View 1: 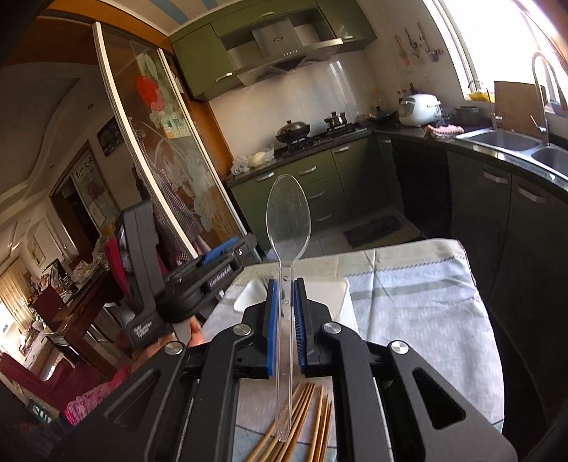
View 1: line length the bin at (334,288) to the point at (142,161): 0.9 meters
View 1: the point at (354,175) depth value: 1.7 meters
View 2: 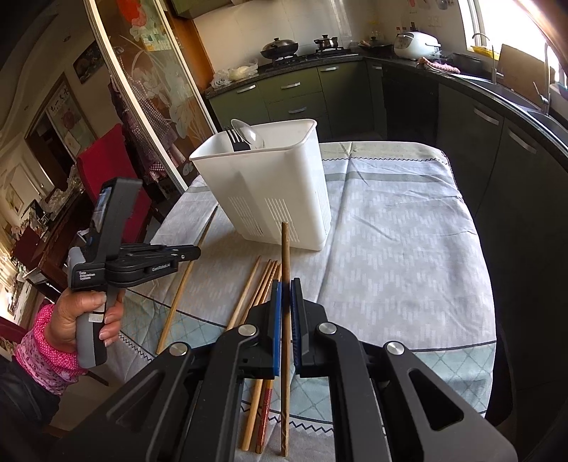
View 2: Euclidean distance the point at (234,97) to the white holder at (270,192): 1.6 meters
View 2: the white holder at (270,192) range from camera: 0.2 meters
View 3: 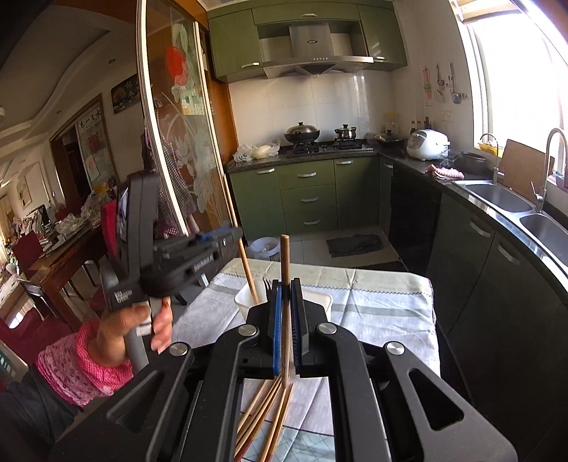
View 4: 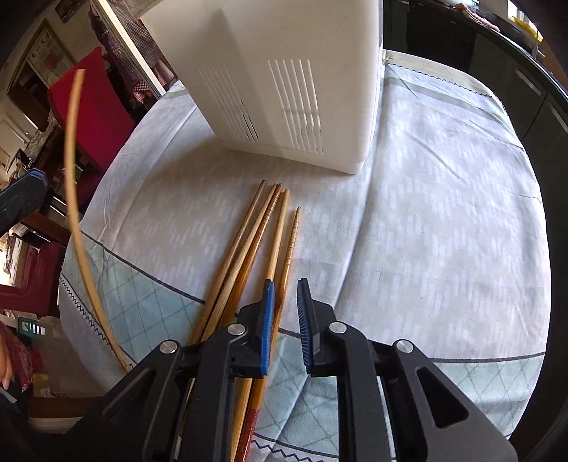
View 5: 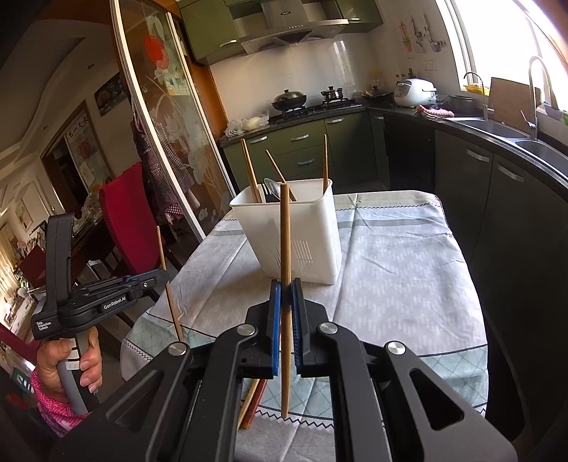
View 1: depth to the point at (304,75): 1.7 meters
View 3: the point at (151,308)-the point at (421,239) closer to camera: the point at (151,308)
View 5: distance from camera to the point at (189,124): 1.2 meters
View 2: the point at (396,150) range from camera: 0.4 meters
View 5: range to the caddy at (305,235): 0.3 meters
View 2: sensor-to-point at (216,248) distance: 0.3 meters
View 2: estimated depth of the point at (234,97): 1.4 meters
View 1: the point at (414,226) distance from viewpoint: 1.5 meters
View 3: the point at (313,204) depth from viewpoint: 1.9 meters
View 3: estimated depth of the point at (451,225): 0.8 meters
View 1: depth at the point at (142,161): 0.8 meters
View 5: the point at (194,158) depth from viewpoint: 1.2 meters
